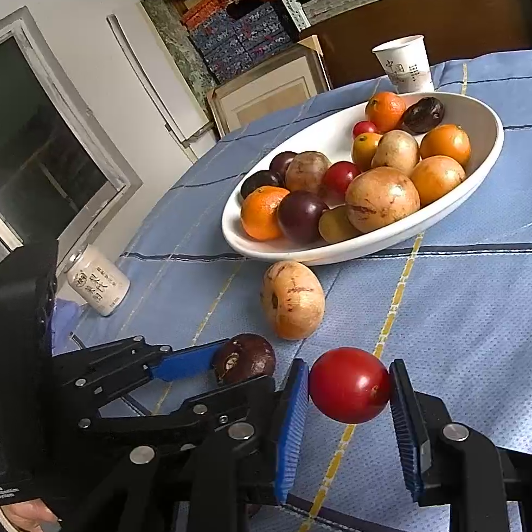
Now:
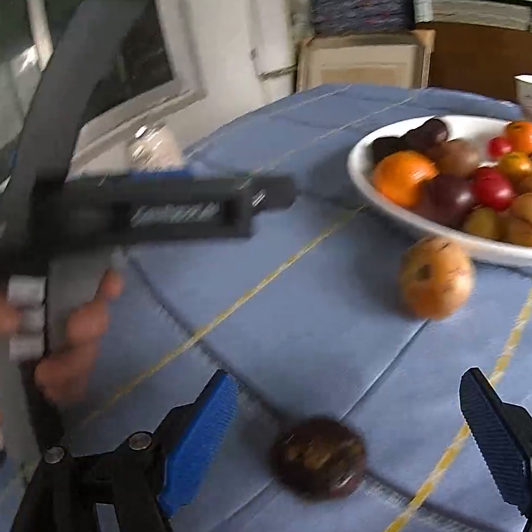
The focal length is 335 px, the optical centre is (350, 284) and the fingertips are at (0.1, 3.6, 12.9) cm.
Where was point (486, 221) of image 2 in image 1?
[331, 222]
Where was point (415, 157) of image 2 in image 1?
[264, 190]
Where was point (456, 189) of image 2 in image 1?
[303, 204]
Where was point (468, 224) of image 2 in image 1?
[320, 232]
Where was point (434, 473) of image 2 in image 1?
[324, 481]
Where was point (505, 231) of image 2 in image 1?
[352, 224]
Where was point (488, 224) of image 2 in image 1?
[333, 224]
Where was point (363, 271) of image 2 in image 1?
[258, 313]
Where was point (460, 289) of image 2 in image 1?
[304, 304]
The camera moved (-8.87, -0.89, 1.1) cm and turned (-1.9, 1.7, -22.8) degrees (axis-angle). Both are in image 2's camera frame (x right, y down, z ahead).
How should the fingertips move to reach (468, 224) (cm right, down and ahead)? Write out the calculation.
Match in image 1: (320, 232)
Lens distortion: small
Without the rotation = (320, 232) rotated by (1.9, -1.7, 22.8) degrees = (335, 211)
Shift in x = 335 - 468 = -133 px
Pixels from centre = 335 - 350 = -15 px
Depth = (focal length * move right - pixels from centre * move ahead) / shift = (335 * (-8.87) - (-15) * 1.1) / (-133) = (-2971.45 - (-16.5)) / (-133) = -2954.95 / (-133) = 22.2 cm
Right of the camera: about 8.3 cm
Down from the camera: about -4.3 cm
Offset = (right, down, depth) - fingertips = (8.3, -4.3, 22.2) - (0.1, 3.6, 12.9) = (8.2, -7.9, 9.3) cm
Between the fingers? no
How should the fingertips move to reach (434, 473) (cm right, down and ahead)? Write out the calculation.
Match in image 1: (324, 481)
Lens distortion: too large to triangulate
Depth by eye: about 13.1 cm
Right of the camera: about 3.8 cm
Down from the camera: about 8.5 cm
Offset = (right, down, depth) - fingertips = (3.8, 8.5, 13.1) - (0.1, 3.6, 12.9) = (3.7, 4.9, 0.2) cm
Between the fingers? no
